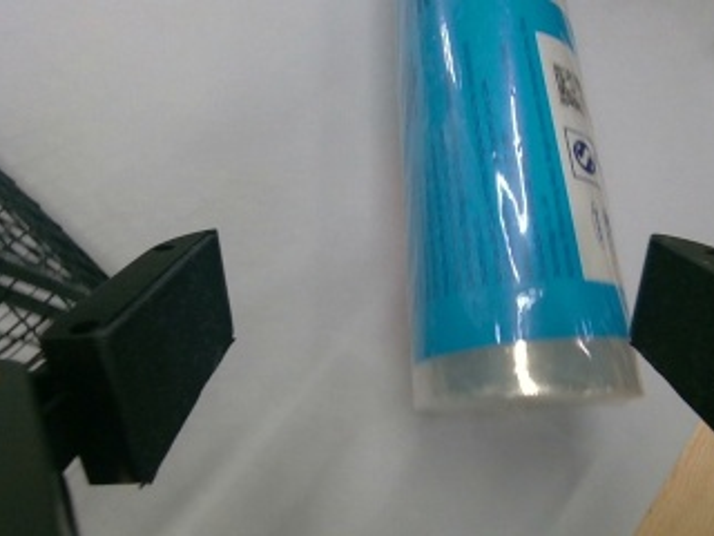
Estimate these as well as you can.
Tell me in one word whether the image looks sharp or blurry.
Blurry

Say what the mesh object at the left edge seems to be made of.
Black metal or plastic mesh

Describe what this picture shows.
A blue cylindrical package with a clear end and a white label lies on a white surface between two black gripper fingers, with black mesh at the left edge and a bit of light wood at the lower right.

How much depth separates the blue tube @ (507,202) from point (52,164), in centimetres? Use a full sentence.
From the camera, point (52,164) is more distant than the blue tube @ (507,202) by 7.2 centimeters.

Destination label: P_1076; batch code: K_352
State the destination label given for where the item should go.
The destination label is P_1076.

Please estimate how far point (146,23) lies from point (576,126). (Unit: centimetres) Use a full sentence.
The estimated distance from point (576,126) to point (146,23) is 18.4 centimeters.

